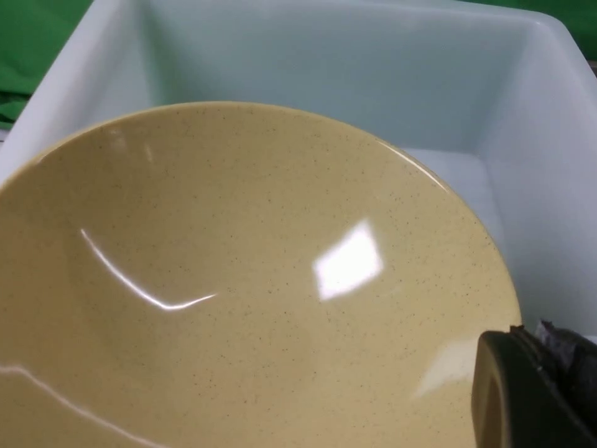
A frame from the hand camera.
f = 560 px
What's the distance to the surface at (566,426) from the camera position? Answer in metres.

0.083 metres

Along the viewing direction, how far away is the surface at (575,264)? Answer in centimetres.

39.4 centimetres

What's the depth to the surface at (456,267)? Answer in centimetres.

26.7 centimetres

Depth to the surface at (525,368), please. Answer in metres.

0.097 metres

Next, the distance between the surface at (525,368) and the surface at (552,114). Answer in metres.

0.409 metres

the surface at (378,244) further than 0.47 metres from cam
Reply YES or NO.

NO

